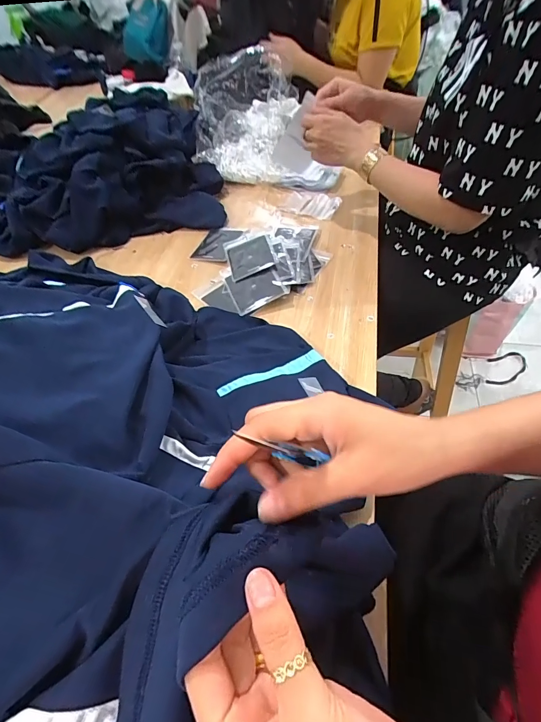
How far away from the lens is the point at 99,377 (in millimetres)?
343

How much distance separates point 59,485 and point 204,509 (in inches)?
4.68

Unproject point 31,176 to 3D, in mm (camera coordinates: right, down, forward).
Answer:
(-500, -386, 764)

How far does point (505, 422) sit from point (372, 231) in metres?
0.59

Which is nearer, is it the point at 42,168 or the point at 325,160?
the point at 325,160

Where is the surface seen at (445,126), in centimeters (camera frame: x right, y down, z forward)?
(24.7, -33.1, 51.4)

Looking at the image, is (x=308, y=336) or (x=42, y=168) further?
(x=42, y=168)

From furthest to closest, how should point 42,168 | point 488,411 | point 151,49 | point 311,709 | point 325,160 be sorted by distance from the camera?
1. point 151,49
2. point 42,168
3. point 325,160
4. point 488,411
5. point 311,709

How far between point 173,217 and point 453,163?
556mm

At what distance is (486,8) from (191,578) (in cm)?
72.9

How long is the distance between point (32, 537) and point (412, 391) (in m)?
0.82

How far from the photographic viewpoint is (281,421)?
20.5 centimetres

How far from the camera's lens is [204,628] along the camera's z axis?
162mm

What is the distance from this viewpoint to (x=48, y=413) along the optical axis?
309 mm

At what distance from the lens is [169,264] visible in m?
0.72

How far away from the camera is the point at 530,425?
0.801ft

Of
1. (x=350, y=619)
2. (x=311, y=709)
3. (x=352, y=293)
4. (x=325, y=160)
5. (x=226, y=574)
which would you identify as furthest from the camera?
(x=325, y=160)

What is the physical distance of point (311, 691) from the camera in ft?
0.48

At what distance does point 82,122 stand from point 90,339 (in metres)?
0.65

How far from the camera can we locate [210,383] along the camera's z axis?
0.42 meters

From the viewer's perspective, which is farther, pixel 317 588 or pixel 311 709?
pixel 317 588

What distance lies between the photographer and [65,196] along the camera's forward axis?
0.74 m

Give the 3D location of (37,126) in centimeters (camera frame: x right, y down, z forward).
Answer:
(-82.5, -83.2, 129.2)
